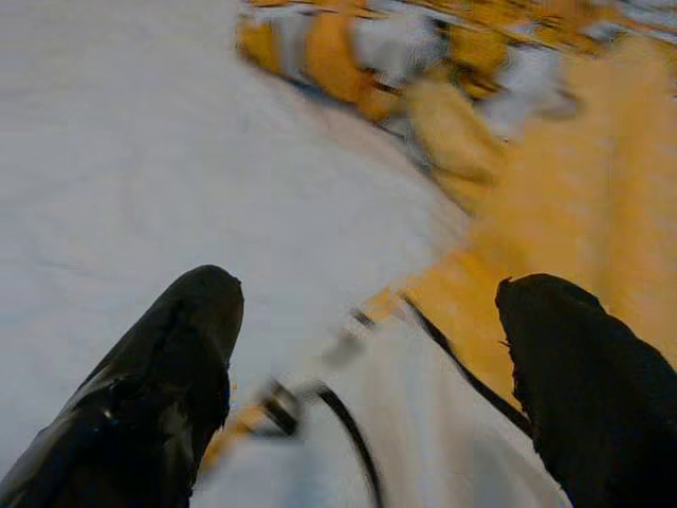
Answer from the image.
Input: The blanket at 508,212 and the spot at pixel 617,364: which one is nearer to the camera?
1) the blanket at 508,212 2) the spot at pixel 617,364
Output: 2)
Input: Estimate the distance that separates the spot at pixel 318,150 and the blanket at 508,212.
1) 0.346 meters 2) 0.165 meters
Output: 2)
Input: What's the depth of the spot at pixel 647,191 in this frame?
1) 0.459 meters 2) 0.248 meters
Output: 2)
